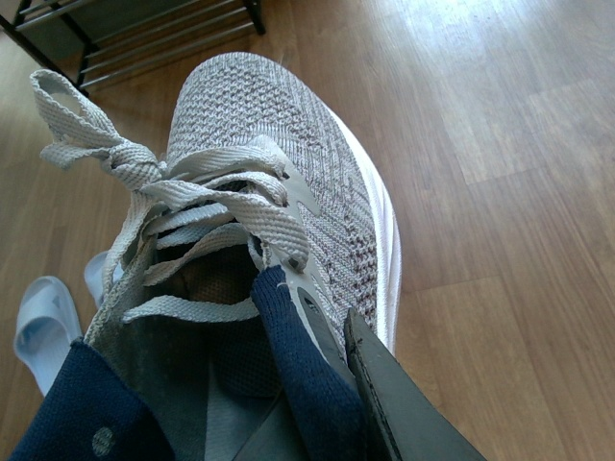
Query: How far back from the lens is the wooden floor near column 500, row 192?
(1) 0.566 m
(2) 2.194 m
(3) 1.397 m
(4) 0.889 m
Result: 1
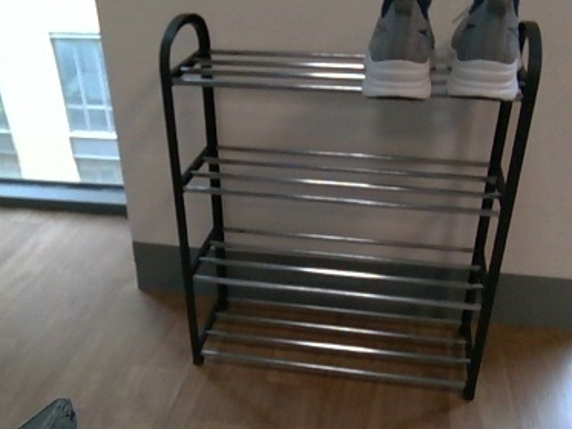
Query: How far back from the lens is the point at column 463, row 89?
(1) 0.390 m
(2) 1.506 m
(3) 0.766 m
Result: 3
